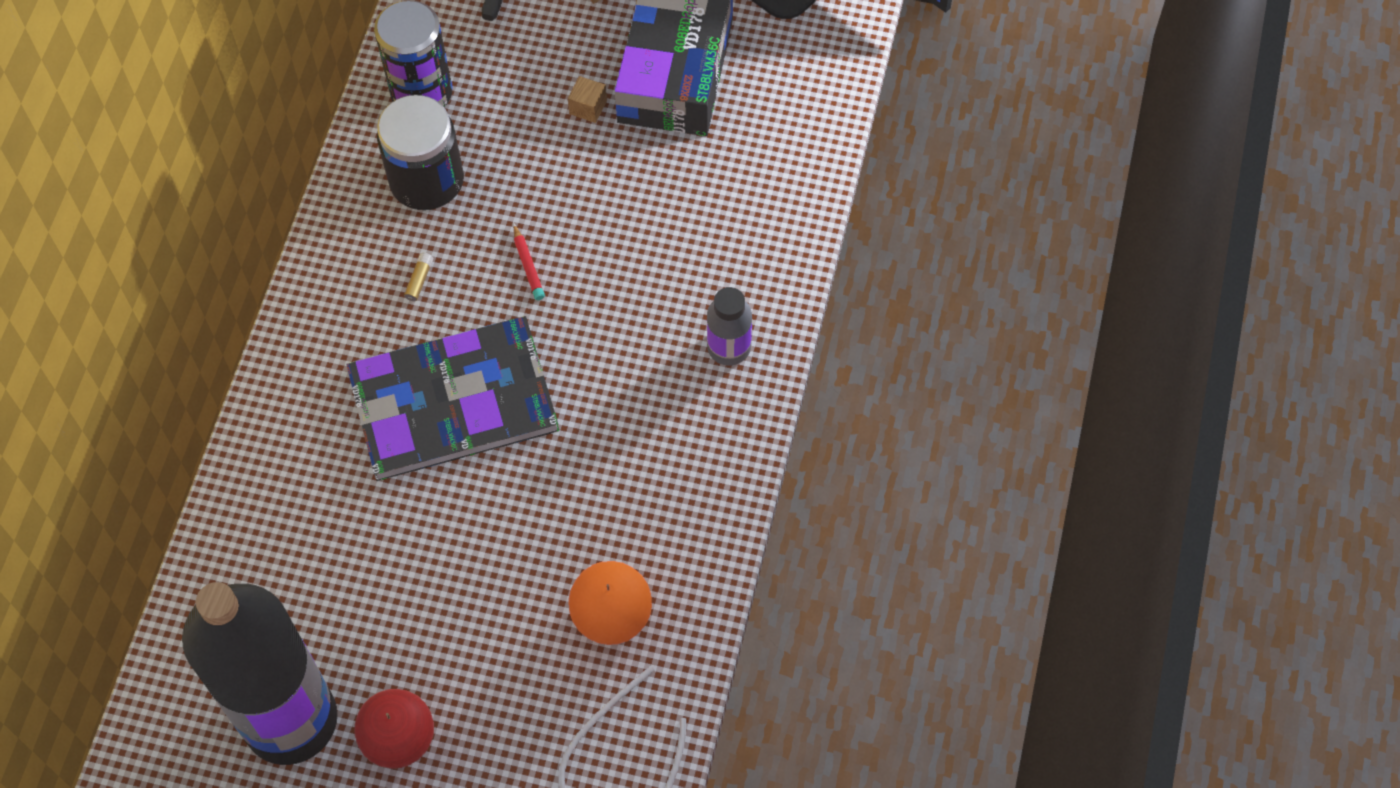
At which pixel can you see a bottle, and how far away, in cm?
(729, 327), 198.8 cm

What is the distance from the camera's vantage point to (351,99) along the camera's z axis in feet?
7.201

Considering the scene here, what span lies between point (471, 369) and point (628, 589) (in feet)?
0.988

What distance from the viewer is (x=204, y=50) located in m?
2.155

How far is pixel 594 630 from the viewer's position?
1878 millimetres

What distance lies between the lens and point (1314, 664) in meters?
2.729

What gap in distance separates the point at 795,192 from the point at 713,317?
8.57 inches

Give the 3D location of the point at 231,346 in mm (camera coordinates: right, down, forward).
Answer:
(-550, -56, 2429)

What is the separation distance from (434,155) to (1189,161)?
0.778 m

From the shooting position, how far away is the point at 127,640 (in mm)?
2302

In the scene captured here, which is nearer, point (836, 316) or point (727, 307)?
point (727, 307)

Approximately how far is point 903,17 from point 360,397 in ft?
4.779

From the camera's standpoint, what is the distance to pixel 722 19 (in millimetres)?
2163

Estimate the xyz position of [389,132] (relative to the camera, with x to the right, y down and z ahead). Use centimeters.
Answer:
(-30.8, -25.9, 205.0)

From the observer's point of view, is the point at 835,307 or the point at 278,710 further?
the point at 835,307

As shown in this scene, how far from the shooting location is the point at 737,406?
2032mm

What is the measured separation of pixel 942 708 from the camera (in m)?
2.707

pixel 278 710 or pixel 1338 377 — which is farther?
pixel 1338 377
